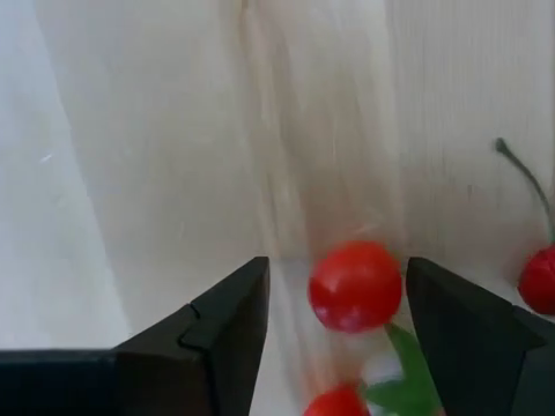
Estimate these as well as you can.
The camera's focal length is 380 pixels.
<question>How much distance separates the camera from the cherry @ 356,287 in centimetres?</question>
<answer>About 9.6 cm.</answer>
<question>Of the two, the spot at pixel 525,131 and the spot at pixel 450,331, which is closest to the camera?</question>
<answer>The spot at pixel 450,331.</answer>
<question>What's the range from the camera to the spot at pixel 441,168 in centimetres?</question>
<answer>About 10.3 cm.</answer>
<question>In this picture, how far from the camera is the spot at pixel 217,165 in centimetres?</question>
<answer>About 10.9 cm.</answer>
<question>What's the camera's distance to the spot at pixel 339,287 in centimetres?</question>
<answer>About 9.7 cm.</answer>
